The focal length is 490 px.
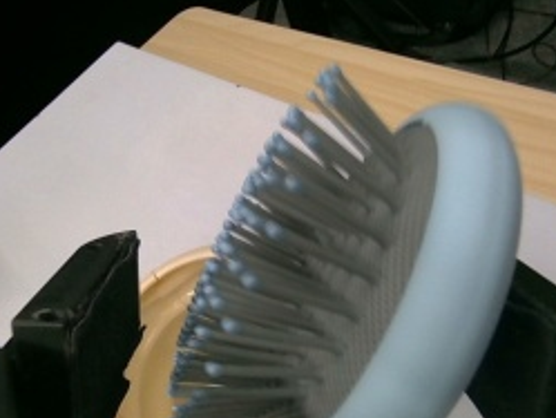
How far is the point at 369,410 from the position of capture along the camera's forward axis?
0.079 m

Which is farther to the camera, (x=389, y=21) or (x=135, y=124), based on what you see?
(x=389, y=21)

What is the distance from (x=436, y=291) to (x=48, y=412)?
5.8 cm

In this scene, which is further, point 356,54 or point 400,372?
point 356,54

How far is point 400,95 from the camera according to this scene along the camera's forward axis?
15.31 inches

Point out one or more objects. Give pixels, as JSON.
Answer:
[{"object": "light blue hairbrush", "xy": [389, 318]}]

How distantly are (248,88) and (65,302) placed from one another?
401 mm

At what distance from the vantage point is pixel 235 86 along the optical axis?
0.426m

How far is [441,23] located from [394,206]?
1.422 m

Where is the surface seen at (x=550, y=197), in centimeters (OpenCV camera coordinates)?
(16.0, -0.6, 30.0)

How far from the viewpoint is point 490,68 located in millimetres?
1295

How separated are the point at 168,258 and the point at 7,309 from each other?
0.449 feet

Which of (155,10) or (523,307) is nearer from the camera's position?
(523,307)

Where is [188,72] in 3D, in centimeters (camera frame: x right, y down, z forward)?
(-8.5, -12.9, 46.0)

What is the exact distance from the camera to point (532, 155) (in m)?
0.321

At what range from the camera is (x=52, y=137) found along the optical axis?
1.533 ft

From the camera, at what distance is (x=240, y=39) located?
19.83 inches

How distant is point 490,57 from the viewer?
4.325 feet
